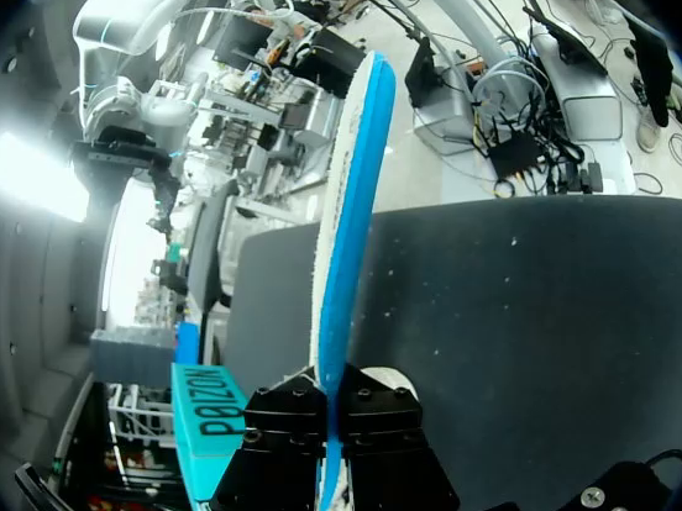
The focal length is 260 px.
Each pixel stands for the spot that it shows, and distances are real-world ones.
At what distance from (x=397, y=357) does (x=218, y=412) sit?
0.38 meters

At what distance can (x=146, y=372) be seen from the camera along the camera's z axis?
4.243 feet

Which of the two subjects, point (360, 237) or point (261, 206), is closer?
point (360, 237)

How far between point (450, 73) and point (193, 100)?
151.3 cm

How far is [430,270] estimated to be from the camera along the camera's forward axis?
224mm

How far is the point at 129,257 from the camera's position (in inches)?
159.72

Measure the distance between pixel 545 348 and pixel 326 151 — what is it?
1941 mm

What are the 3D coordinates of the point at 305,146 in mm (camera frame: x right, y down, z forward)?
(-296, -952, 2113)

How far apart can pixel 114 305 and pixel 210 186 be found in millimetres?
3304

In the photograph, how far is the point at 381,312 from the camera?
258 mm

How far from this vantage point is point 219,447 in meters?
0.28

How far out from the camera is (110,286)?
3.81 m

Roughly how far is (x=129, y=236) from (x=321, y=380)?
19.143 feet

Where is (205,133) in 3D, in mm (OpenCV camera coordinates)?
(-1777, -1665, 2884)

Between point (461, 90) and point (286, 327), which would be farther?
point (461, 90)

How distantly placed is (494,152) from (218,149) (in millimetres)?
3564

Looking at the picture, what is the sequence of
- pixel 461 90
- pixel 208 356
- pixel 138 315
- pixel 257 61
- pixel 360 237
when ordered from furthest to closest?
pixel 138 315 → pixel 257 61 → pixel 208 356 → pixel 461 90 → pixel 360 237

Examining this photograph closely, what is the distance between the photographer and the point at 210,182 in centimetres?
436.9

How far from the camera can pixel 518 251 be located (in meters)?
0.16

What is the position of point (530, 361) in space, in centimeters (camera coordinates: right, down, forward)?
(13.4, 7.0, 13.5)

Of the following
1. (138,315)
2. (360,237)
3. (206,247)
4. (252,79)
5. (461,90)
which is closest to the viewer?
(360,237)

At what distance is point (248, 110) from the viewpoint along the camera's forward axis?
5.786ft
